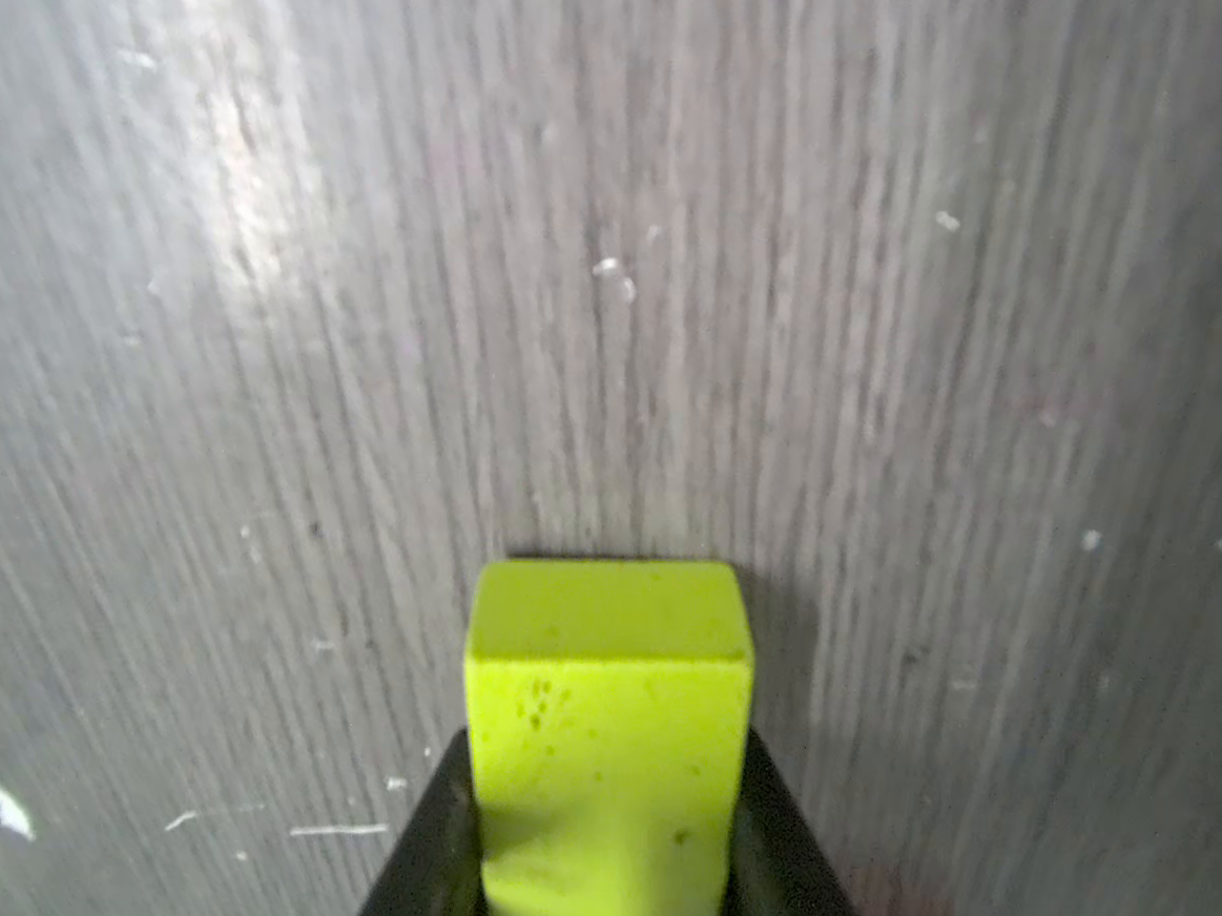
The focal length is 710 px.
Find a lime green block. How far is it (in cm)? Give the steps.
Position in the image: (612, 652)
Endpoints: (473, 771), (739, 771)
Size in the image = 739 - 473 = 266 px
Actual size ≈ 2.8 cm
Distance from the camera = focal length × actual size / size in the image = 710 × 2.8 / 266 = 7.5 cm
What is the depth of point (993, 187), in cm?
6.5
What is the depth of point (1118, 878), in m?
0.101
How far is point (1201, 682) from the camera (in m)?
0.085
